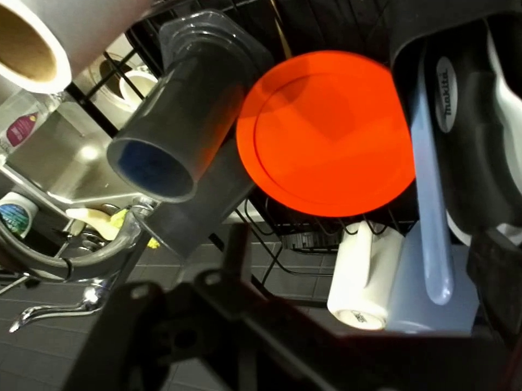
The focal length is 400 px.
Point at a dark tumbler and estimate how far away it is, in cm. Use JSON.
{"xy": [163, 130], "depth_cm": 25.8}
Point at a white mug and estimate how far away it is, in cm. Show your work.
Position in the image: (358, 277)
Endpoints: (334, 269), (394, 282)
Apparent size = √((394 - 334)² + (282 - 269)²) = 61 px
Physical size ≈ 6.9 cm
Depth = focal length × physical size / apparent size = 400 × 6.9 / 61 = 45.2 cm
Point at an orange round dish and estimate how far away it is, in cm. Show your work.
Position in the image: (327, 136)
Endpoints: (297, 56), (347, 217)
Apparent size = √((347 - 297)² + (217 - 56)²) = 169 px
Physical size ≈ 15.0 cm
Depth = focal length × physical size / apparent size = 400 × 15.0 / 169 = 35.5 cm
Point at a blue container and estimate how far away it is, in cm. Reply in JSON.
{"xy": [408, 298], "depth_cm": 38.6}
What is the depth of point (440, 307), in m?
0.368
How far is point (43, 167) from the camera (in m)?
0.806
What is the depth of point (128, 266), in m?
0.639
